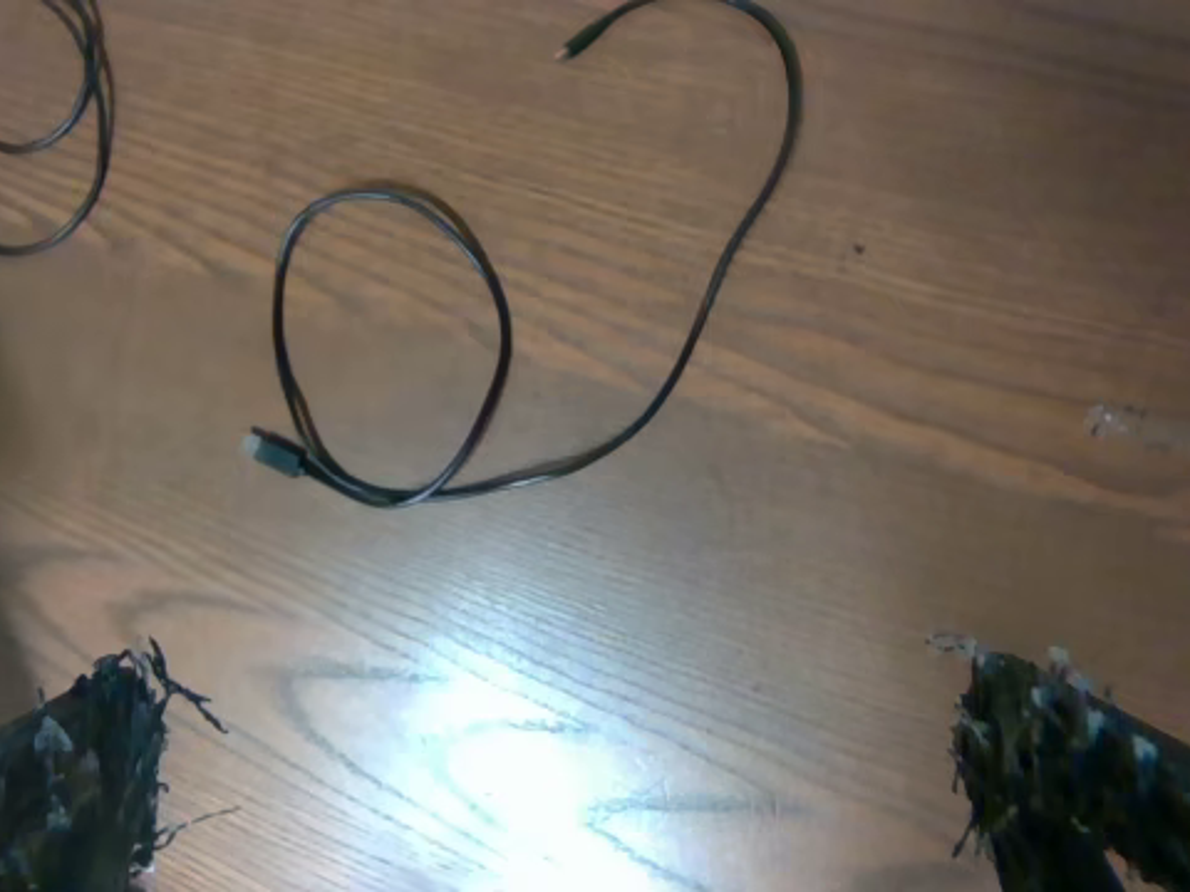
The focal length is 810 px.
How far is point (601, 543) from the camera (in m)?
0.43
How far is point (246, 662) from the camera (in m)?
0.47
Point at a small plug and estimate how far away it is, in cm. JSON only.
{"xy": [276, 449], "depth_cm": 46.4}
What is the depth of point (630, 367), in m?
0.42
